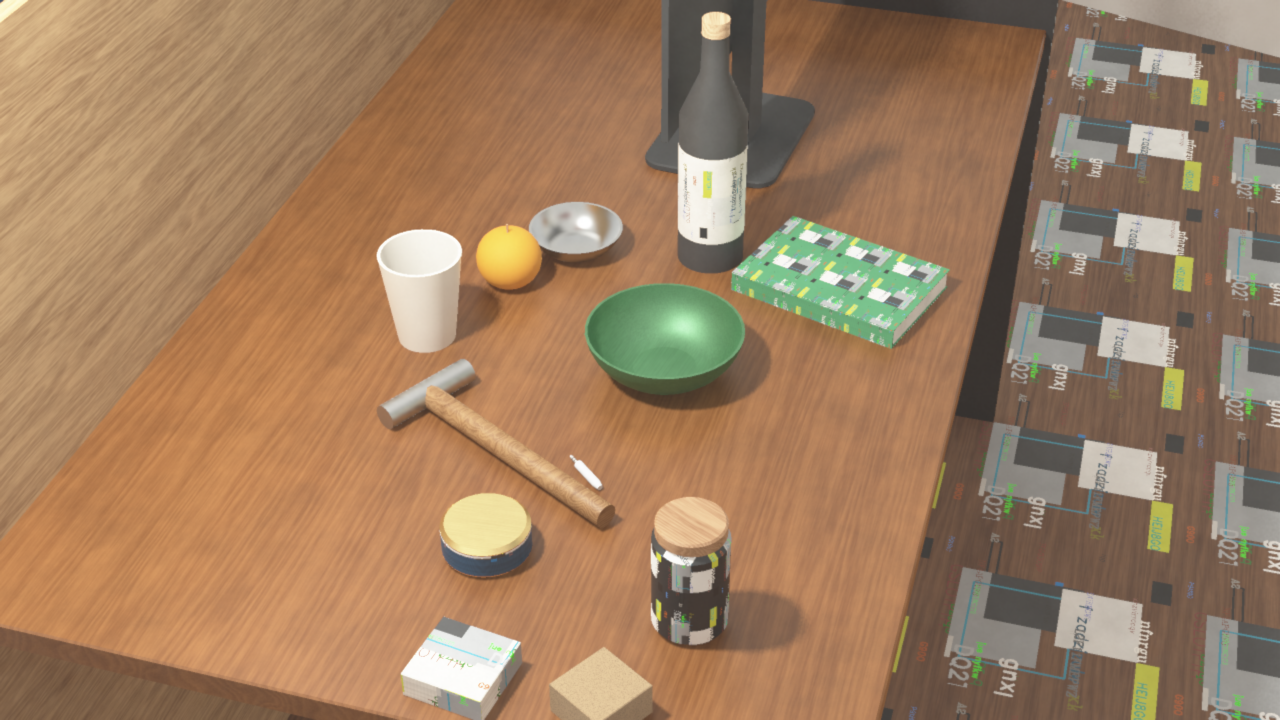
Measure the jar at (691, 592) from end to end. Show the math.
True size: about 13.2 cm
Edges: (691, 497), (691, 644)
Apparent size = 644 - 497 = 147 px
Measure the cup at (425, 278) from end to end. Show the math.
True size: about 13.0 cm
Edges: (413, 231), (444, 347)
Apparent size = sqrt((444 - 413)^2 + (347 - 231)^2) = 120 px
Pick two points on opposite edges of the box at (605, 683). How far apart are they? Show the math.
True size: about 8.3 cm
Edges: (550, 683), (649, 683)
Apparent size = 649 - 550 = 99 px
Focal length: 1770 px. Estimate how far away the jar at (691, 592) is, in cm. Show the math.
Distance = focal length * true size / apparent size = 1770 * 13.2 / 147 = 158.9 cm
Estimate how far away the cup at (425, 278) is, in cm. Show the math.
Distance = focal length * true size / apparent size = 1770 * 13.0 / 120 = 191.8 cm
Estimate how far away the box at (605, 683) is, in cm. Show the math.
Distance = focal length * true size / apparent size = 1770 * 8.3 / 99 = 148.4 cm
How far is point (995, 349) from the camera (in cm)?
283.7
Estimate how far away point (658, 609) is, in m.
1.55
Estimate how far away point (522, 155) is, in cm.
222.6
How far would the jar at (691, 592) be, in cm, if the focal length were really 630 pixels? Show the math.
Distance = focal length * true size / apparent size = 630 * 13.2 / 147 = 56.6 cm
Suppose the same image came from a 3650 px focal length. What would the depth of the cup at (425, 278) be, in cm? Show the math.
Distance = focal length * true size / apparent size = 3650 * 13.0 / 120 = 395.4 cm
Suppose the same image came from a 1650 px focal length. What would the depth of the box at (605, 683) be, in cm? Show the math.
Distance = focal length * true size / apparent size = 1650 * 8.3 / 99 = 138.3 cm
